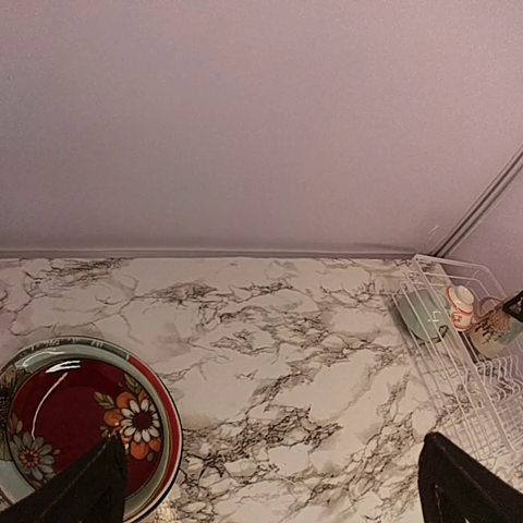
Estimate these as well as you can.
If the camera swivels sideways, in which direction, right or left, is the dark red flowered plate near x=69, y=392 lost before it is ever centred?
Right.
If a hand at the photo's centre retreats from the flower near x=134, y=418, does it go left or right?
Right.
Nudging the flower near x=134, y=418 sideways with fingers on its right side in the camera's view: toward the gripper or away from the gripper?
Away from the gripper.
